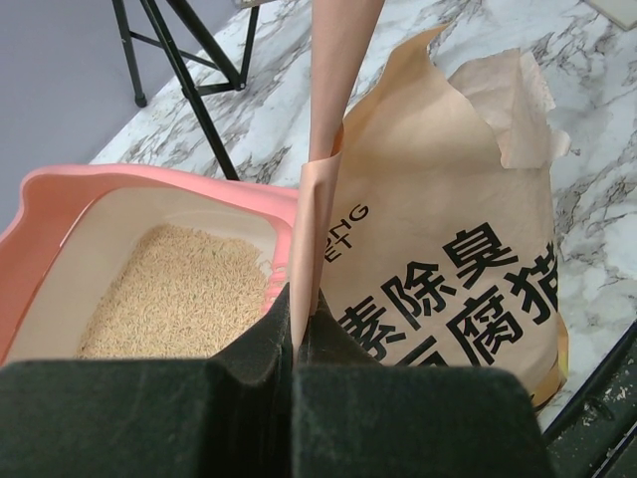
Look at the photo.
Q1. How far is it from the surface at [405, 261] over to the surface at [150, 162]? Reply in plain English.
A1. Taking depth into account, the surface at [405, 261] and the surface at [150, 162] are 53.9 centimetres apart.

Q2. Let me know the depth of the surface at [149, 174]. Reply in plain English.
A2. The camera sees the surface at [149, 174] at a depth of 33.2 centimetres.

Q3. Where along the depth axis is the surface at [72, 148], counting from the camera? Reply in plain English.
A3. The range from the camera to the surface at [72, 148] is 63.6 centimetres.

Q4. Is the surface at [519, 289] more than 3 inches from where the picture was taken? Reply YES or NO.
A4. YES

